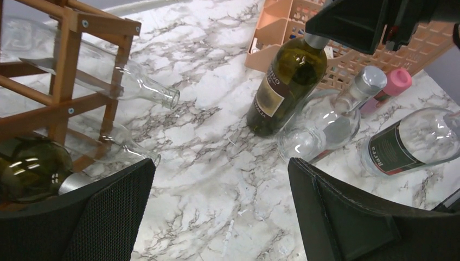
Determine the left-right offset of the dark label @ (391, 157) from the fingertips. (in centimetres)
right 29.0 centimetres
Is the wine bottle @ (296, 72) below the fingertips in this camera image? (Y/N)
N
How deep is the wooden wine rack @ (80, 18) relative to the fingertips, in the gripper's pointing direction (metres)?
0.173 metres
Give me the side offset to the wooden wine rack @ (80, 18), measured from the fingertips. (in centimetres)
left 15.4 centimetres
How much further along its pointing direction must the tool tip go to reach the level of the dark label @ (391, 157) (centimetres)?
14.7 centimetres
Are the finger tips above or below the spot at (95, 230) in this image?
above
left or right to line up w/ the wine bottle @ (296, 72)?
right
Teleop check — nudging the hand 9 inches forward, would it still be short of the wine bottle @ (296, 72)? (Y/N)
N
